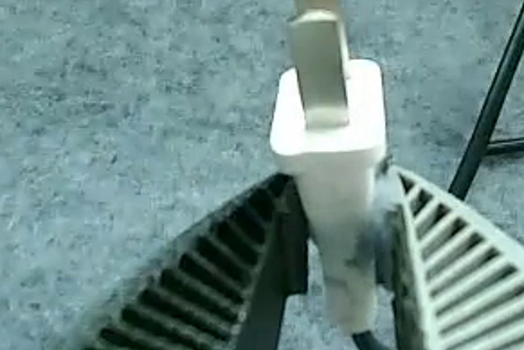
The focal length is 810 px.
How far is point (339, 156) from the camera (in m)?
0.113
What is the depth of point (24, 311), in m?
0.192
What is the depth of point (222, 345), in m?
0.092
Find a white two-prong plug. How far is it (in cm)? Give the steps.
Location: (326, 132)
Opposite edges: (274, 154), (384, 154)
Apparent span = 384 − 274 = 110 px
Physical span ≈ 1.5 cm
Depth = focal length × physical span ÷ apparent span = 810 × 1.5 ÷ 110 = 11.0 cm
